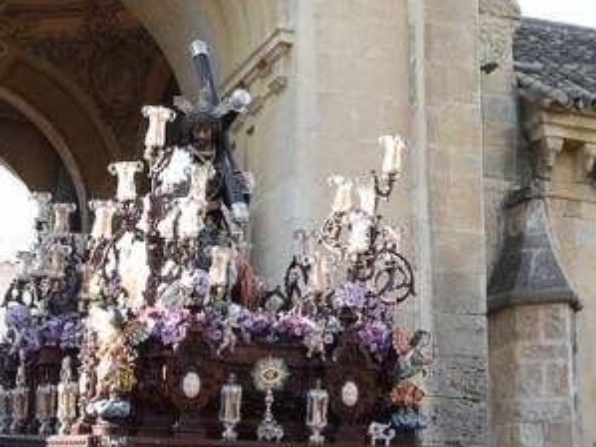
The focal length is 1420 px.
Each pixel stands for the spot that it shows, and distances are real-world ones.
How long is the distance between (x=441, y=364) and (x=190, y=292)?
3.54 m

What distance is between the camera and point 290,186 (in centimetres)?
1171

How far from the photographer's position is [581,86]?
1478 cm

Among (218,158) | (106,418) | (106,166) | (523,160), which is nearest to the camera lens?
(106,418)

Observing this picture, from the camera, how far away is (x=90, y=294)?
9.31m

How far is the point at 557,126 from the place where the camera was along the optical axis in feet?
46.4

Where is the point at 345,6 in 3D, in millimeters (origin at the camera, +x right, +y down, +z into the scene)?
(409, -1853, 12076)

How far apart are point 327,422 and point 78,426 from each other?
5.16ft

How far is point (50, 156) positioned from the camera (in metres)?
18.8

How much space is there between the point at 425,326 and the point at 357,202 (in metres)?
1.23

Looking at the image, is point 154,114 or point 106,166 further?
point 106,166

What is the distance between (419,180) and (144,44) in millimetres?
6674

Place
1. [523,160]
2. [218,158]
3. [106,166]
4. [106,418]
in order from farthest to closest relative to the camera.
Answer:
[106,166]
[523,160]
[218,158]
[106,418]

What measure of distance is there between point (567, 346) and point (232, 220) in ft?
13.3

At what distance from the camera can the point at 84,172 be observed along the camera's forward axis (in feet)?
59.5

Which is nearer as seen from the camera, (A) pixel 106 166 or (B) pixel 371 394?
(B) pixel 371 394

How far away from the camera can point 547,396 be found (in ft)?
41.2

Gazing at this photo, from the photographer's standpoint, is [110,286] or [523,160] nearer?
[110,286]

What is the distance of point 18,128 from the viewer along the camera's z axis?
18.9 meters

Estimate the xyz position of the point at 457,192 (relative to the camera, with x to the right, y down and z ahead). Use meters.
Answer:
(1.35, -0.26, 11.98)

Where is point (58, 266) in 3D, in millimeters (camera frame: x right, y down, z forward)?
(-1764, 315, 10564)

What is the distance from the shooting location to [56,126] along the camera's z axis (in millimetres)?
18203

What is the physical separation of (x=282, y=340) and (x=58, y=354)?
174 centimetres
